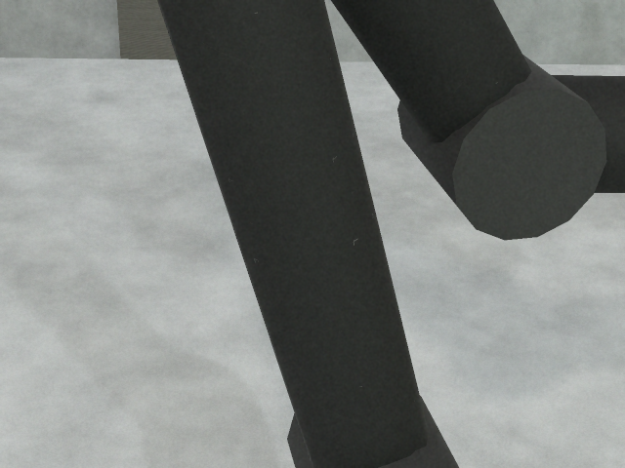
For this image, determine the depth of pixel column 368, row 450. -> 0.301 meters
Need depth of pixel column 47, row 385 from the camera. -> 0.549 meters
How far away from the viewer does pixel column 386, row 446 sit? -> 0.302 meters
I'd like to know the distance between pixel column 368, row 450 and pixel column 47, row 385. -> 0.299 meters
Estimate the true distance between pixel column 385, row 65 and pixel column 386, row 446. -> 0.116 meters
